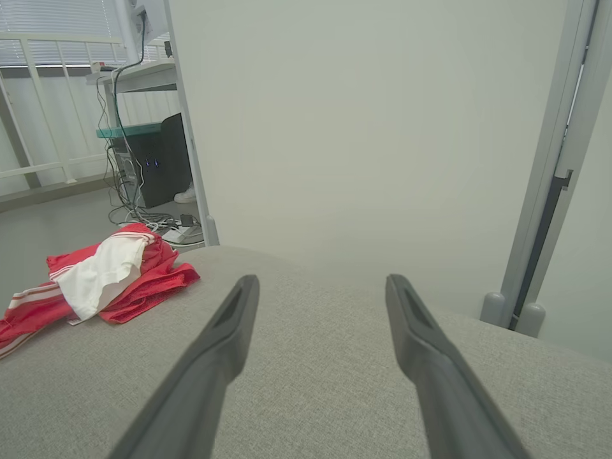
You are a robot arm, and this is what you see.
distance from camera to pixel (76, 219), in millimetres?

The estimated depth of pixel (76, 219) from the camera is 2095 mm.

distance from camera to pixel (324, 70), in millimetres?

From the lens, pixel (324, 70) is about 724 mm away.

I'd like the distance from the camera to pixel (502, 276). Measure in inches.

Pixel (502, 276) has a depth from the camera of 24.5 in.

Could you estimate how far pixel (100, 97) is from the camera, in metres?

The camera sees pixel (100, 97) at a depth of 2.691 m.

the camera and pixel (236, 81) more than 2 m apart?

No.

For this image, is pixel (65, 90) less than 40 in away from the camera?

No.

